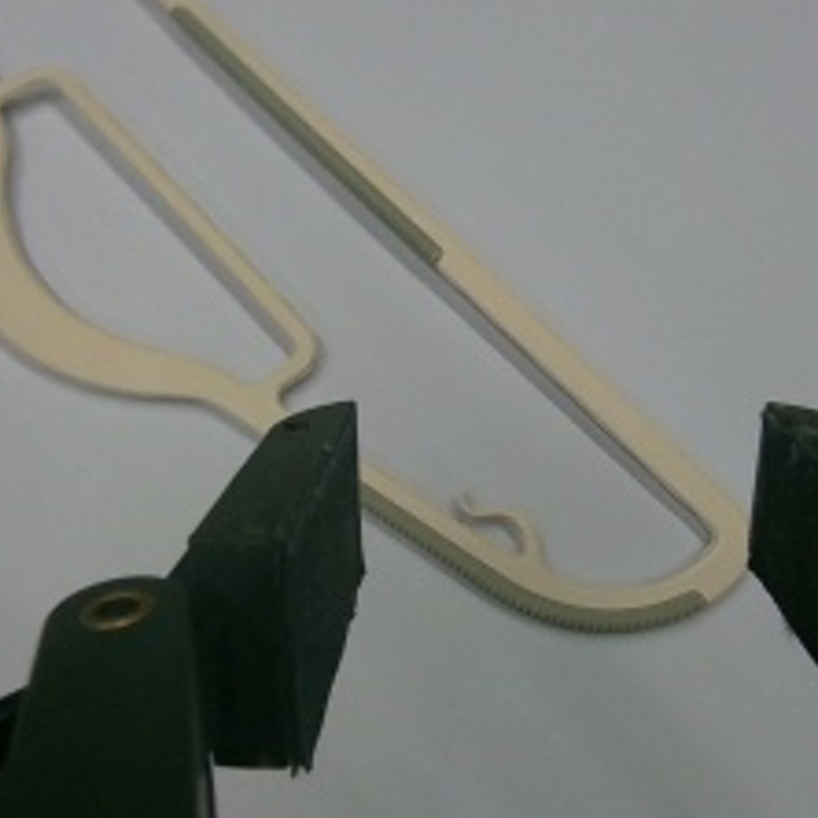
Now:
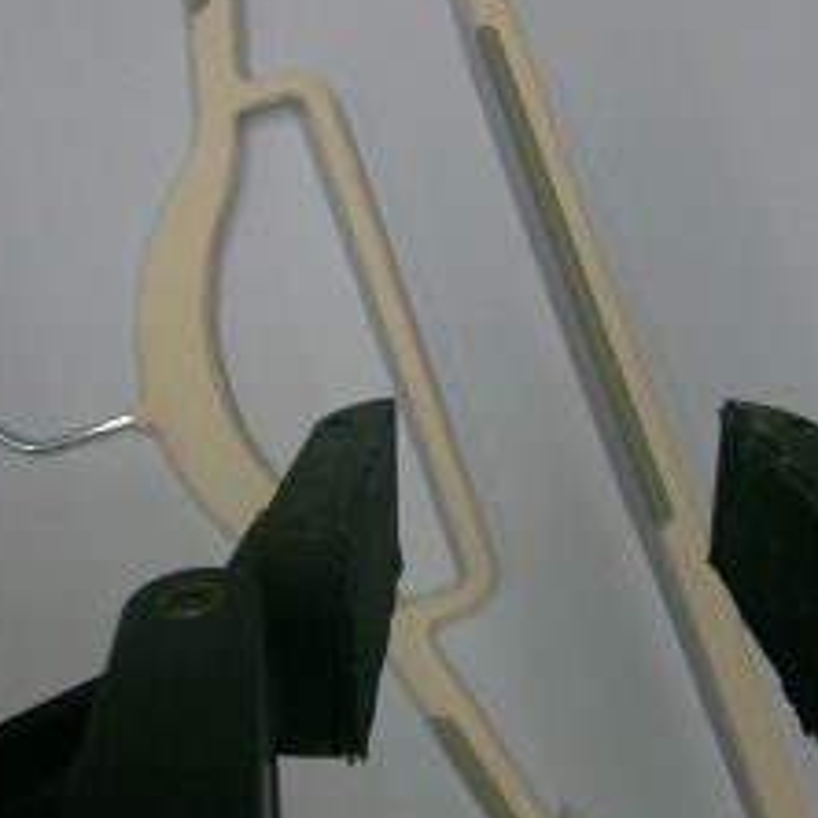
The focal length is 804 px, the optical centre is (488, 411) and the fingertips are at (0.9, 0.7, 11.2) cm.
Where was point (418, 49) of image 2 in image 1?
[131, 35]
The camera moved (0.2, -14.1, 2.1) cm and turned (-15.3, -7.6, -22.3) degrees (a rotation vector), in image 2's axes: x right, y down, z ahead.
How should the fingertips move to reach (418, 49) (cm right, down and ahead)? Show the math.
Match in image 1: (131, 35)
Lens distortion: small
Corrected for the turn = (131, 35) rotated by (15.3, 7.6, 22.3) degrees = (430, -358)
Parallax in y = -358 − 49 = -407 px
Pixels from centre = -358 − 411 = -769 px
Depth = (focal length × move down − pixels from centre × move ahead) / parallax = (804 × (-14.1) − (-769) × 2.1) / (-407) = (-11336.4 − (-1614.9)) / (-407) = -9721.5 / (-407) = 23.9 cm
Right of the camera = (x − centre x) × depth / focal length = (418 − 488) × 23.9 / 804 = -2.1 cm
Down from the camera = (y − centre y) × depth / focal length = (49 − 411) × 23.9 / 804 = -10.8 cm
From the fingertips = (right, down, depth) − fingertips = (-2.1, -10.8, 23.9) − (0.9, 0.7, 11.2) = (-3.0, -11.5, 12.7) cm
Between the fingers? no
